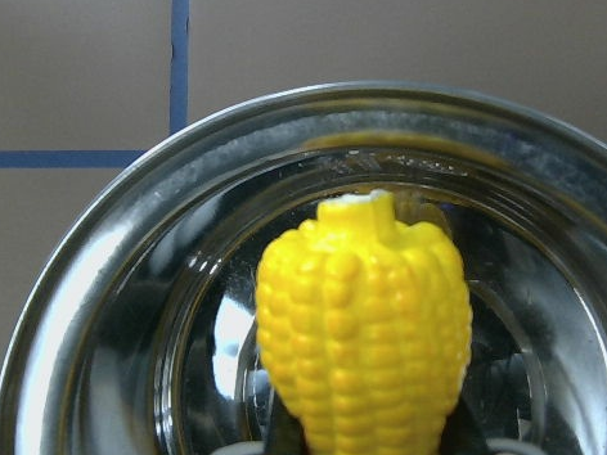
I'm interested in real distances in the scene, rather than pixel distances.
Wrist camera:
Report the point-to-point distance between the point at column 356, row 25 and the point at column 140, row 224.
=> 16.9 cm
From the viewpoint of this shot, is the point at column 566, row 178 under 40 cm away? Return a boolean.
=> true
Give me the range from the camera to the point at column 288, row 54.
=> 31.1 cm
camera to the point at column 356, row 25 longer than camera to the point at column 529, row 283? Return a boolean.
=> true
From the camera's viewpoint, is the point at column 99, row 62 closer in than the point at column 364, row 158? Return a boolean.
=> false
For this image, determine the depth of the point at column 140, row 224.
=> 19.6 cm
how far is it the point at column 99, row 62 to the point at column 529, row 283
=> 25.2 cm
